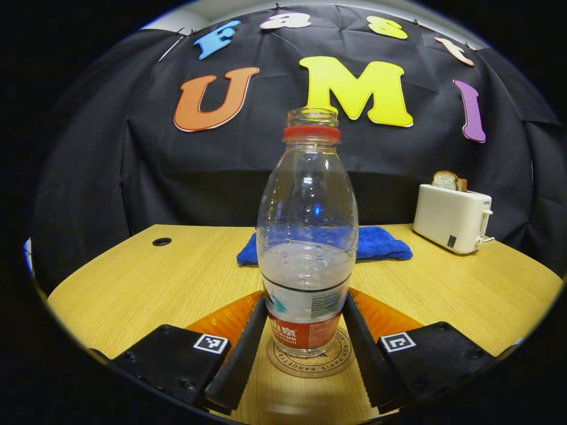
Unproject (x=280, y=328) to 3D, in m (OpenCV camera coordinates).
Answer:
(-0.005, 0.090, 0.107)

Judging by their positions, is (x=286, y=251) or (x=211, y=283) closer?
(x=286, y=251)

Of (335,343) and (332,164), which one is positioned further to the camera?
(335,343)

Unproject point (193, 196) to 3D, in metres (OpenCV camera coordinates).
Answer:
(-0.277, -0.055, 0.530)

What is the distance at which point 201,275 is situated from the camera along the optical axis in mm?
272

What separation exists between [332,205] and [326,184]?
0.44 inches

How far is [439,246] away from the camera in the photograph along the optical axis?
0.314 meters

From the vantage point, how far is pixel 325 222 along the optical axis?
0.082 m

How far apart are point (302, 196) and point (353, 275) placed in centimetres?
23.3

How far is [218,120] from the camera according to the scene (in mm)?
465

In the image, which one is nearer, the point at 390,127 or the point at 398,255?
the point at 398,255

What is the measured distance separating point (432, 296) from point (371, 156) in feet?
1.369

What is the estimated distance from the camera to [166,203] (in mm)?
559

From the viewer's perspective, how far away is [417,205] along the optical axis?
399 millimetres

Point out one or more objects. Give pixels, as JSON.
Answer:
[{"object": "water bottle", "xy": [308, 236]}, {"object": "coaster", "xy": [310, 360]}]

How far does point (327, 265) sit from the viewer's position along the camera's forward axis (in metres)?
0.084

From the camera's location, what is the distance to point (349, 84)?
404 millimetres

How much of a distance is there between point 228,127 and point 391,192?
0.510 meters
